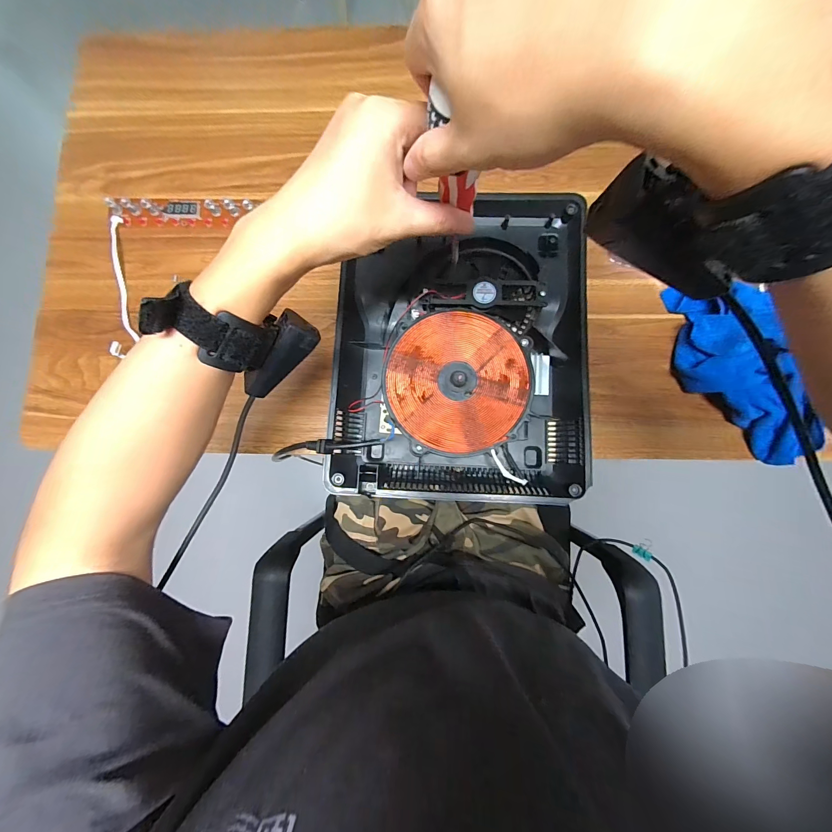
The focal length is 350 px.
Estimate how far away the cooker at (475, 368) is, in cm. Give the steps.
Opposite edges: (481, 194), (482, 502)
Actual size ≈ 34.6 cm
Size in pixels = √((482 − 481)² + (502 − 194)²) = 308 px
Depth = focal length × actual size / size in pixels = 350 × 34.6 / 308 = 39.3 cm
